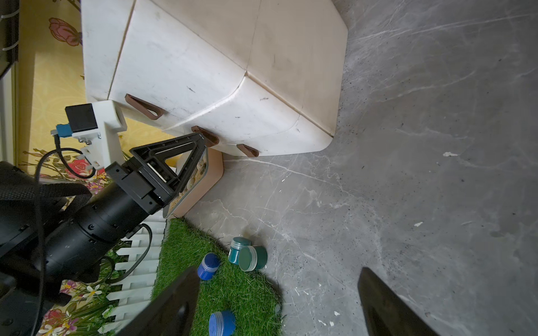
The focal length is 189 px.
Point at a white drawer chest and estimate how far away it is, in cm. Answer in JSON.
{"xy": [203, 73], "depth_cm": 15.2}
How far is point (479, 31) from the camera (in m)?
0.19
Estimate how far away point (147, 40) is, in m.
0.13
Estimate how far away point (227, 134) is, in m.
0.28
